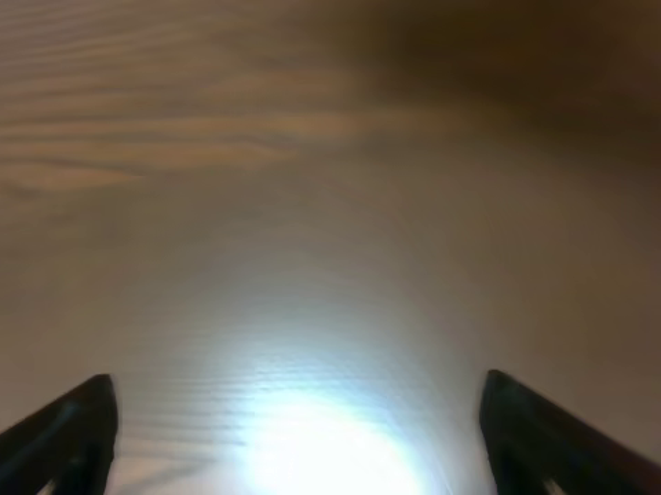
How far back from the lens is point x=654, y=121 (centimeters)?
~23.3 centimeters
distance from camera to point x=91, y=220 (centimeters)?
~26.6 centimeters
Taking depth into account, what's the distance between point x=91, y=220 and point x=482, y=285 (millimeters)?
~233 millimeters
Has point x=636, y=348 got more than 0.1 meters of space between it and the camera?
yes
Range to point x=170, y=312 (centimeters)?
~26.5 centimeters
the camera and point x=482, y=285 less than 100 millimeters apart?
no
